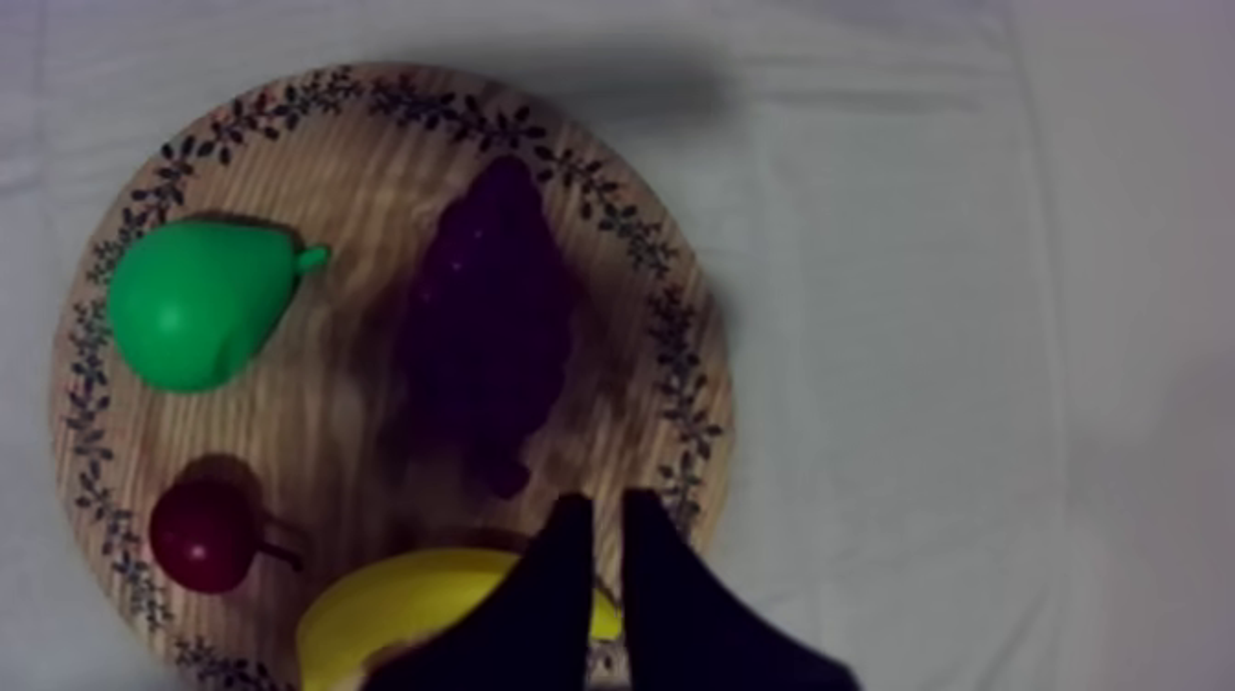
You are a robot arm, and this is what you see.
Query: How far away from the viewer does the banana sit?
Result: 256 mm
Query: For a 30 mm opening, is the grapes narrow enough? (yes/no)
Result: no
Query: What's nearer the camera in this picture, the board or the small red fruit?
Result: the small red fruit
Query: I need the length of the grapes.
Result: 121 mm
